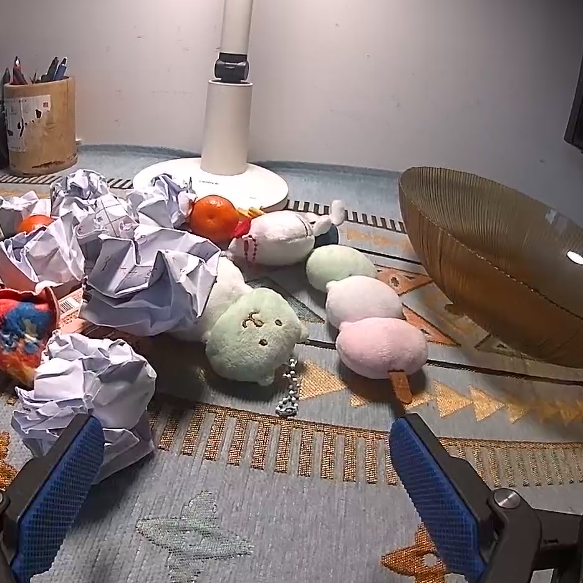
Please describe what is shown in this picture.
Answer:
The picture shows an open gripper in front of crumpled paper, several plush toys, orange fruit-like objects, a large brown bowl, a white stand and a pen holder.
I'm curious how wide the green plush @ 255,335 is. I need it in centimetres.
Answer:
4.1 cm
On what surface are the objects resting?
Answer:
The objects are resting on a grey-blue cloth with woven geometric patterns.
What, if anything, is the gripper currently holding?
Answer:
Nothing; it is empty.
